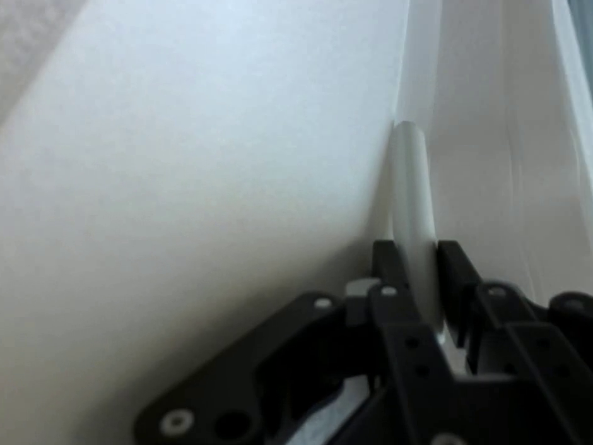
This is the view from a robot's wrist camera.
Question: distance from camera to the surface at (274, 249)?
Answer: 13.8 centimeters

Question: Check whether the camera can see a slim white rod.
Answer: yes

